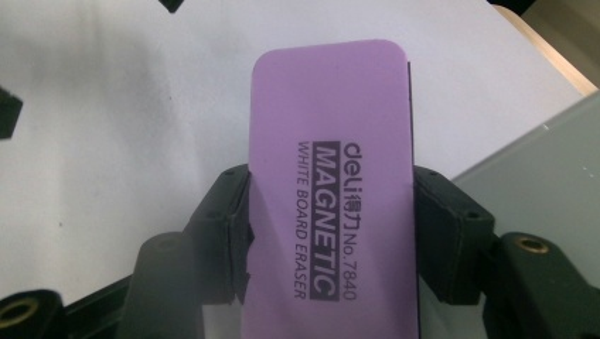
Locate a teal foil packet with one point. No teal foil packet visible.
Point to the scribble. No scribble visible.
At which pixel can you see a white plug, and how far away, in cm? Not in this picture.
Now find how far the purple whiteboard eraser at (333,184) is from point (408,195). 1.9 centimetres.
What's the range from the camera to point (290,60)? 8.8 centimetres.
